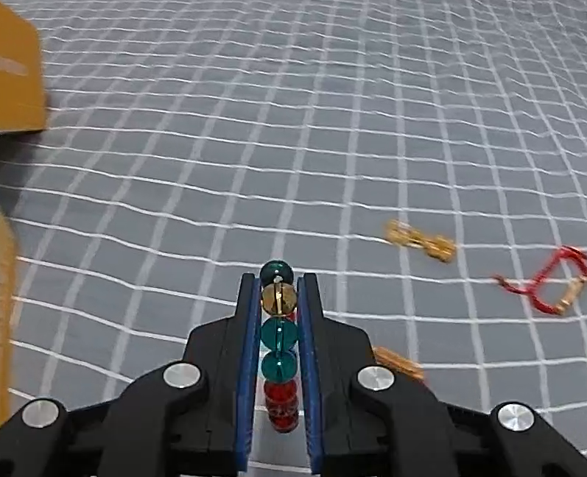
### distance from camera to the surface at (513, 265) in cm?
34 cm

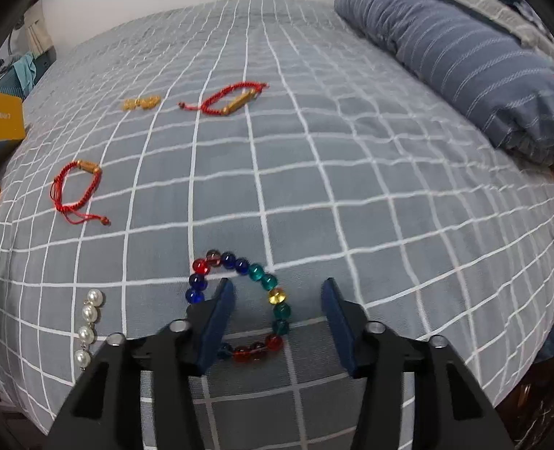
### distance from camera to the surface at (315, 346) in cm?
11 cm

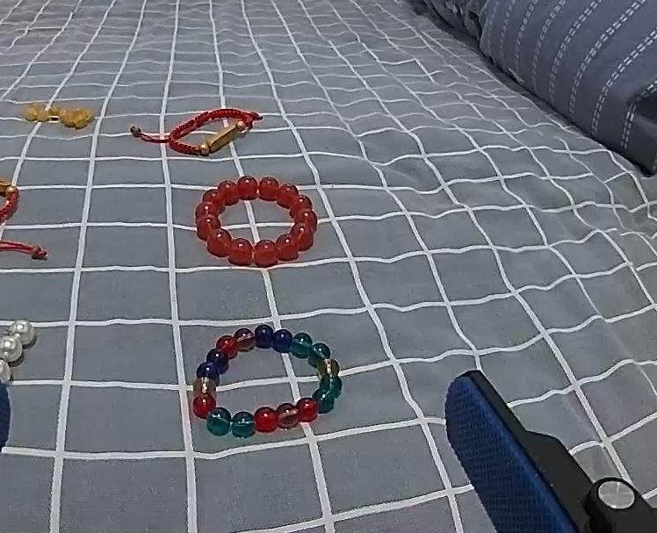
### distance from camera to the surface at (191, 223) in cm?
30 cm

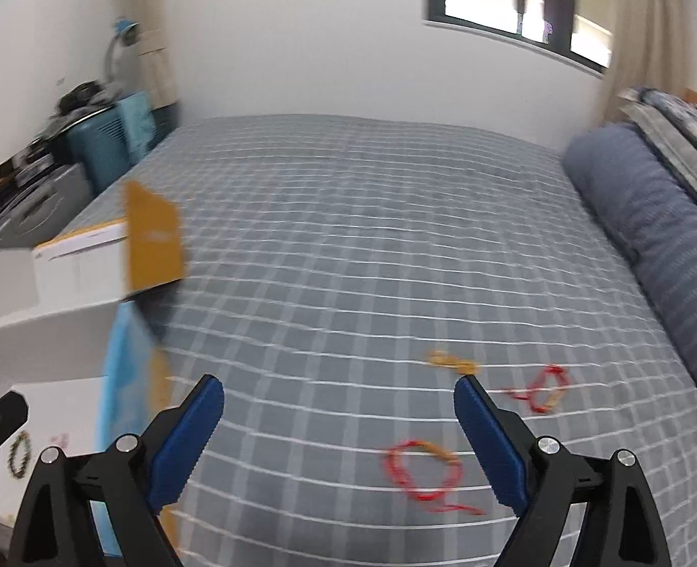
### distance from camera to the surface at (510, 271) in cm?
49 cm

